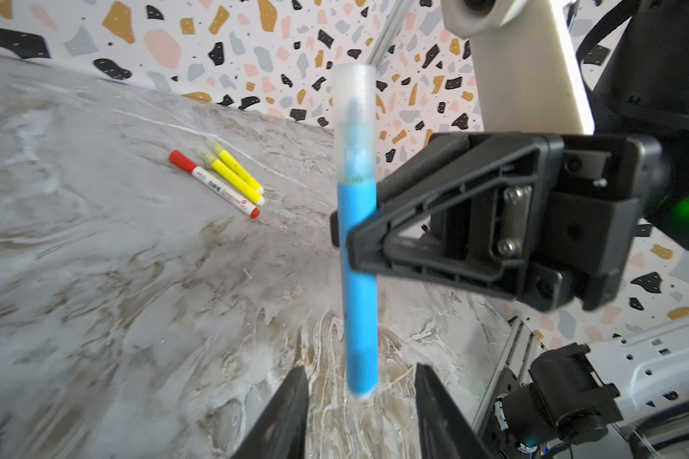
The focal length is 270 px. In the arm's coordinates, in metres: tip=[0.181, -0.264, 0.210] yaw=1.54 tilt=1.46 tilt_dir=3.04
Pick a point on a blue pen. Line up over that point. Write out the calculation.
Blue pen: pixel (354, 77)
Going straight down, the gripper lands: below the image
Error right in the image ≈ -0.046 m
Error up in the image ≈ 0.056 m
Image right, in the arm's axes = (cos(yaw), sin(yaw)) = (cos(1.54), sin(1.54)) = (0.031, 1.000)
Image up, in the arm's axes = (-sin(yaw), cos(yaw)) = (-1.000, 0.031)
Move = error right × image right + error up × image up = -0.046 × (0.031, 1.000) + 0.056 × (-1.000, 0.031) = (-0.057, -0.044) m
Target = tip + move = (0.181, -0.264) + (-0.057, -0.044) = (0.124, -0.308) m
Length of the move = √((-0.057)² + (-0.044)²) = 0.072 m
Lined up already (within 0.02 m)? 0.072 ≥ 0.02, so no
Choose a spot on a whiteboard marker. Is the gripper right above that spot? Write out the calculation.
Whiteboard marker: pixel (184, 163)
Going straight down, the gripper lands: below the image
Error right in the image ≈ -0.188 m
Error up in the image ≈ 0.330 m
Image right, in the arm's axes = (cos(yaw), sin(yaw)) = (cos(1.54), sin(1.54)) = (0.031, 1.000)
Image up, in the arm's axes = (-sin(yaw), cos(yaw)) = (-1.000, 0.031)
Move = error right × image right + error up × image up = -0.188 × (0.031, 1.000) + 0.330 × (-1.000, 0.031) = (-0.336, -0.178) m
Target = tip + move = (0.181, -0.264) + (-0.336, -0.178) = (-0.155, -0.442) m
Length of the move = √((-0.336)² + (-0.178)²) = 0.380 m
Lined up (within 0.02 m)? 0.380 ≥ 0.02, so no
